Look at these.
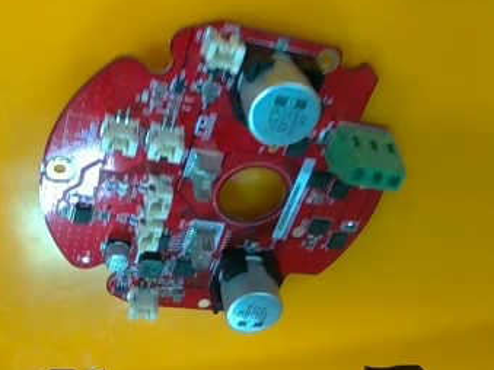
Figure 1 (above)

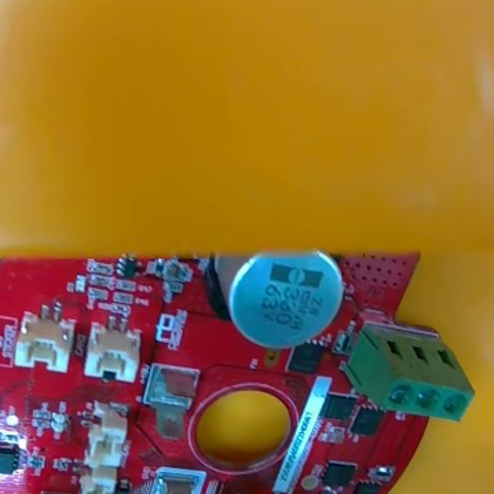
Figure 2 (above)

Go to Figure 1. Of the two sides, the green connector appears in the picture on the right.
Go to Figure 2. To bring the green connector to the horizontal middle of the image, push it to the left.
